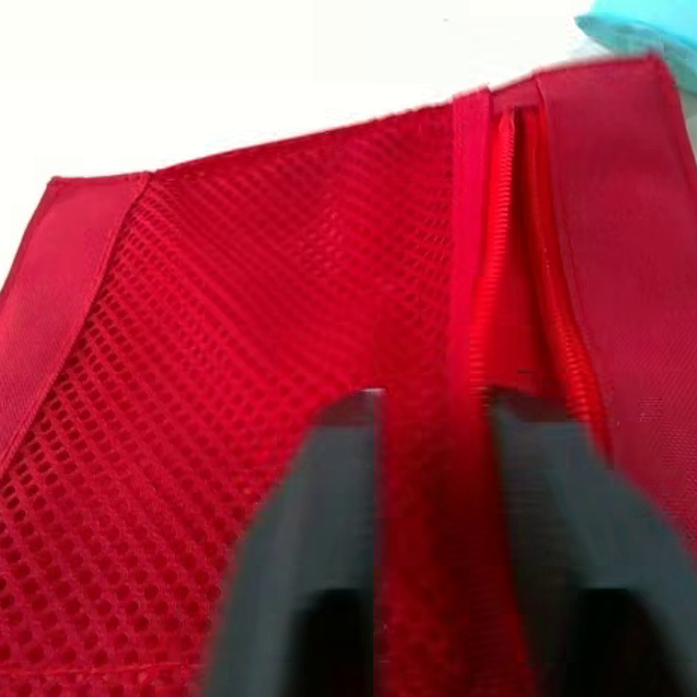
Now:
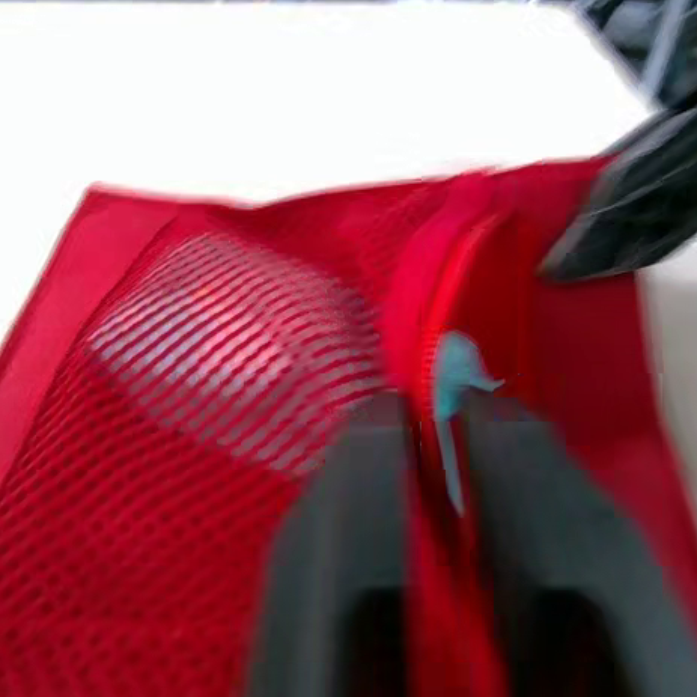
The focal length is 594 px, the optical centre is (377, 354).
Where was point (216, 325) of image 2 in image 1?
moved
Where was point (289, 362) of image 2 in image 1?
moved
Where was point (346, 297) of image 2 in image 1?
moved
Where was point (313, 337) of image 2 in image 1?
moved
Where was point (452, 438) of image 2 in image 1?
on the gripper
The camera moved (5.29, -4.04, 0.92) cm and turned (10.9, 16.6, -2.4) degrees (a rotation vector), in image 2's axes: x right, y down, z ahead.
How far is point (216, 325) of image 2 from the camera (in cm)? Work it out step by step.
Match in image 1: it moved, so can't triangulate
Depth by eye ≈ 14.1 cm
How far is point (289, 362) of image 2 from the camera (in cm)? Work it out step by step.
Match in image 1: it moved, so can't triangulate
Depth by eye ≈ 13.2 cm
